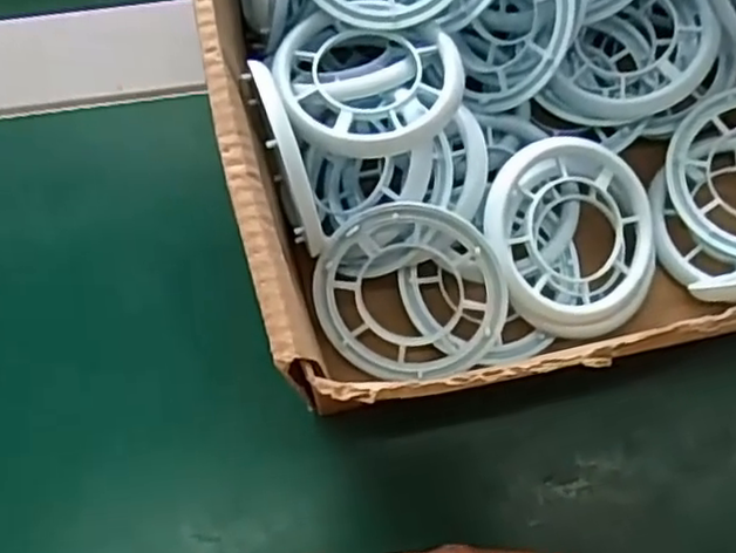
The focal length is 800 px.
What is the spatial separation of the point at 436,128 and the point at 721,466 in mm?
136

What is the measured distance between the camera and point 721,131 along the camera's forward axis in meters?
0.261

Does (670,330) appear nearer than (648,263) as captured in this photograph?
Yes

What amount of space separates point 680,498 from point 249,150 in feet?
0.546

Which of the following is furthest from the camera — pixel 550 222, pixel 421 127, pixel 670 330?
pixel 550 222

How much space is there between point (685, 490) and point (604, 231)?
84 millimetres

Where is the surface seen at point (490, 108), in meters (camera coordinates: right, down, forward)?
(0.040, -0.055, 0.259)

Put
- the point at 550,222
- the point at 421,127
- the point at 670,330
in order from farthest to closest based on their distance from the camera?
the point at 550,222 → the point at 421,127 → the point at 670,330

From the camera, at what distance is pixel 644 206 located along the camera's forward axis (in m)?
0.251

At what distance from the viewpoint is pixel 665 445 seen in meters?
0.248

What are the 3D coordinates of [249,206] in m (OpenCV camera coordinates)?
(-0.029, -0.017, 0.196)

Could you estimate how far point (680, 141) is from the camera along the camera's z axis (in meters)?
0.260

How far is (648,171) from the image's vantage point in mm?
270

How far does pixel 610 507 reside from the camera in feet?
0.807

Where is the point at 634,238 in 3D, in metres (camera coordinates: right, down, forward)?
(0.085, -0.012, 0.254)

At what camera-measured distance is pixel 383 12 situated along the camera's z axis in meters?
0.242

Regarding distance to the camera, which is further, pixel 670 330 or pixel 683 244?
pixel 683 244

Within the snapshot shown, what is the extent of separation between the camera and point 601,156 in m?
0.249

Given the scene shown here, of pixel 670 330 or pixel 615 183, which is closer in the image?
pixel 670 330

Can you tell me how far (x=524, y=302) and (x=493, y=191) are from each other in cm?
3.5

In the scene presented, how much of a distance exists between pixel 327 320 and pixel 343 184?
0.161 ft

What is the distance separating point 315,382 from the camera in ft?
0.617

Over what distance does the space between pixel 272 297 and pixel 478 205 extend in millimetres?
80
